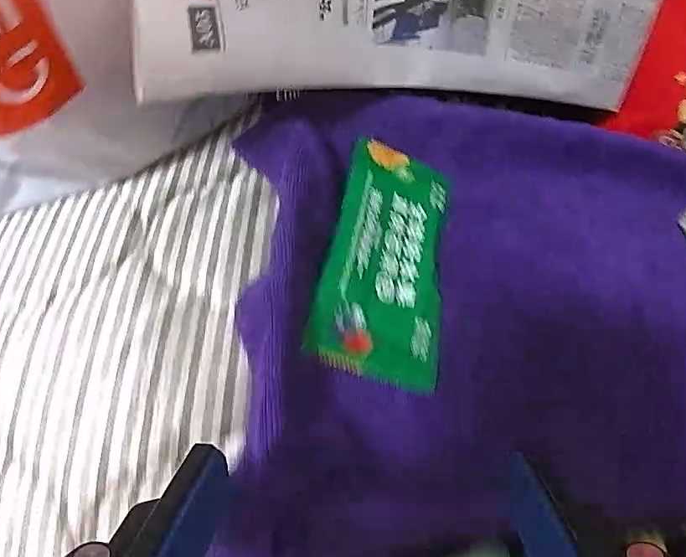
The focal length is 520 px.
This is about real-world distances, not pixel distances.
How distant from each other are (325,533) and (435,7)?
0.751 feet

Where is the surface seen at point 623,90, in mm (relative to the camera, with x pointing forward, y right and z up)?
(256, 162, 114)

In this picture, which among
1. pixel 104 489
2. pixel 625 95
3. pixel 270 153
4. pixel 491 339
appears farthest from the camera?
pixel 625 95

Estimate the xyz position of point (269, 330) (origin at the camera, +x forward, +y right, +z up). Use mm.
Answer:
(173, -25, -17)

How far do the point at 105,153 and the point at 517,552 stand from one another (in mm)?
254

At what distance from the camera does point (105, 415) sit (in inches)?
7.29

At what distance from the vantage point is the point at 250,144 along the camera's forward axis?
0.246 m

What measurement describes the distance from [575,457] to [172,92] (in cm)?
21.3

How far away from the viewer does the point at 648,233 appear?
0.260 meters

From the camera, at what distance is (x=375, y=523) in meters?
0.134

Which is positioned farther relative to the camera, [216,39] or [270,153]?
[270,153]

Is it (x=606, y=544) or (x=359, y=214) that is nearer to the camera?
(x=606, y=544)

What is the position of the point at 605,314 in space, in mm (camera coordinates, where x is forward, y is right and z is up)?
(225, 126, -16)

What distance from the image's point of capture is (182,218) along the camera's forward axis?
24.9 cm

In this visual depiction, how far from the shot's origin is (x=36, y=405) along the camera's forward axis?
184 millimetres

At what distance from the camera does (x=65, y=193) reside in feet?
0.820

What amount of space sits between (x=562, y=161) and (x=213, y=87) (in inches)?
7.55

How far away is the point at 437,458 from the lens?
17.8cm

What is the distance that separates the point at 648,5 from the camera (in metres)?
0.213

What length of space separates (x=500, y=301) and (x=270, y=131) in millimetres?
134

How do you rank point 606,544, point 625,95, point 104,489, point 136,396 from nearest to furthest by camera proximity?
point 606,544, point 104,489, point 136,396, point 625,95

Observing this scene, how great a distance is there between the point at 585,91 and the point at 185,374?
0.254 meters
